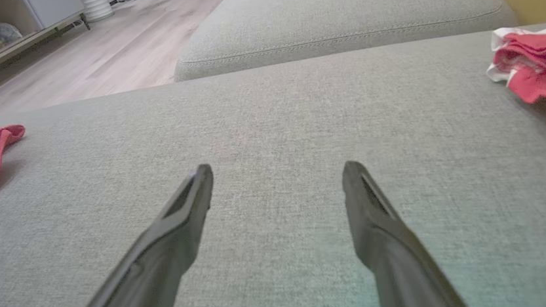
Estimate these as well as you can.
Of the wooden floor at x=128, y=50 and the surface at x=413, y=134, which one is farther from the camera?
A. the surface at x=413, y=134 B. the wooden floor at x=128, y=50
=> B.
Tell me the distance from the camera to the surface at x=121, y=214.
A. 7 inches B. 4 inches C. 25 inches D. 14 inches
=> A.
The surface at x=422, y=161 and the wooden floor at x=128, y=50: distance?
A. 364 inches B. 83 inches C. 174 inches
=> B.
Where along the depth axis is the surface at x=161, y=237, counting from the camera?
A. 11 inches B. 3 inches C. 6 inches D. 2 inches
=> B.
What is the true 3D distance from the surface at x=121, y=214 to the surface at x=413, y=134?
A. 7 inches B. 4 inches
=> A.
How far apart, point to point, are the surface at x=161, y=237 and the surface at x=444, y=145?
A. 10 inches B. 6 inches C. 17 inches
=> B.
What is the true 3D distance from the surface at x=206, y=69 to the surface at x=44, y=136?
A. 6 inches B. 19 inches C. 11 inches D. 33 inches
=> C.
